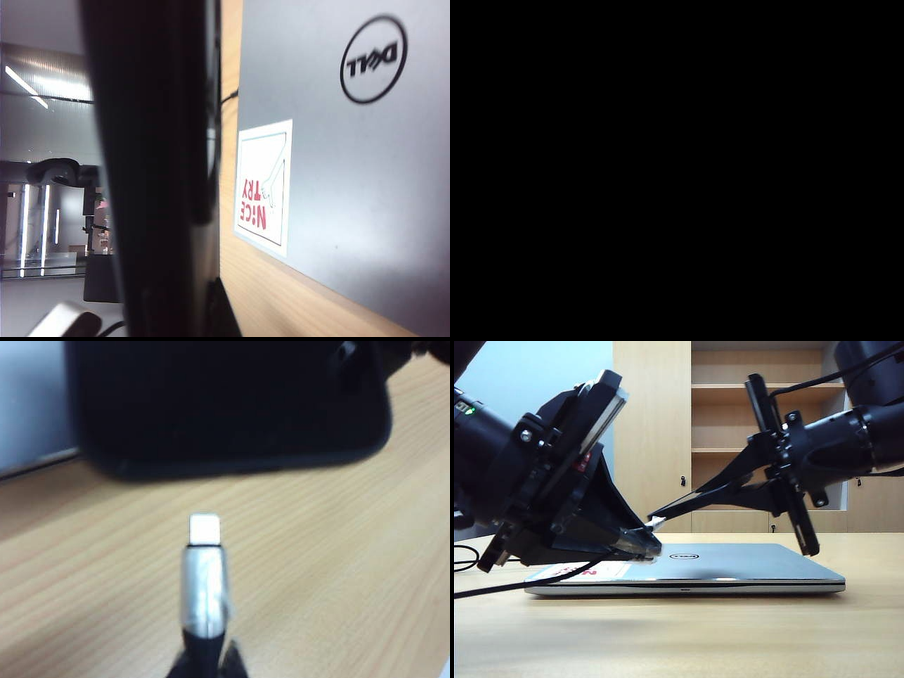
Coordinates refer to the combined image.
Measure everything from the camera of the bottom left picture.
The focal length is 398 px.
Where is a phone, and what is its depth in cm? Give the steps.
Pixel: (225, 380)
Opposite edges: (68, 384), (379, 366)
Size in the image = √((379 - 68)² + (384 - 366)²) = 312 px
Real size ≈ 7.7 cm
Depth = focal length × real size / size in the image = 398 × 7.7 / 312 = 9.8 cm
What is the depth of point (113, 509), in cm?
17.1
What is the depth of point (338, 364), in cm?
10.4
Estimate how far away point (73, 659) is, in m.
0.141
